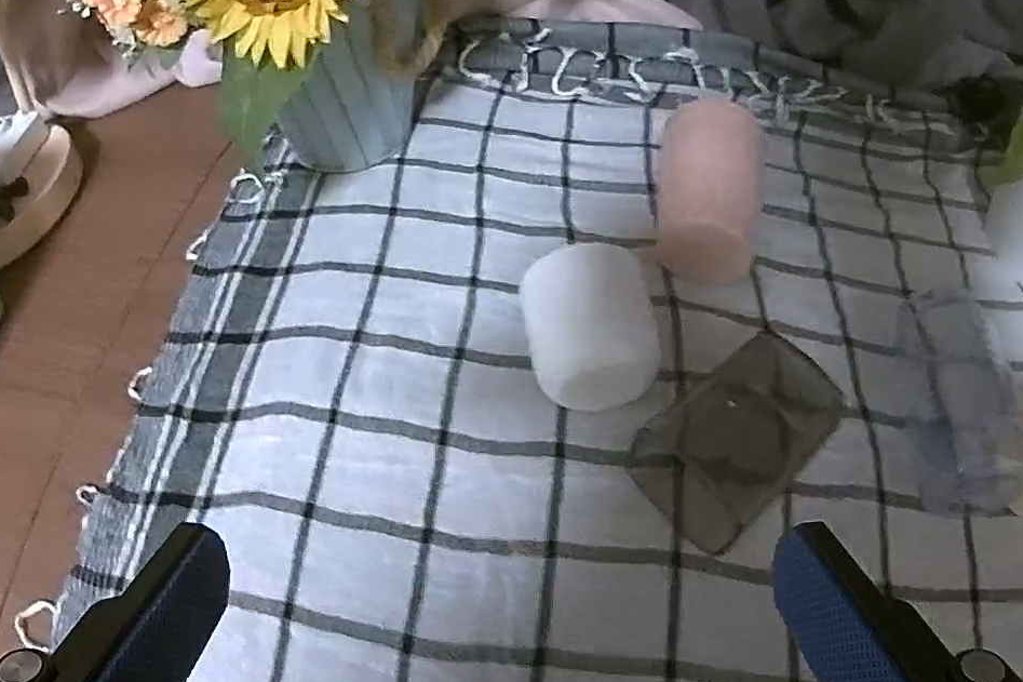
<question>Suppose the fingers open to 0.035 m. Is the white cup at (582, 295) too wide to slip between them? Reply YES or NO.</question>
<answer>YES.</answer>
<question>The pink cup at (714, 144) is the goal: which vertical direction on screen gets the white cup at (582, 295) there?</question>
<answer>Up.</answer>
<question>To place the pink cup at (714, 144) at the horizontal centre of the image, should we move it left or right?</question>
<answer>Left.</answer>
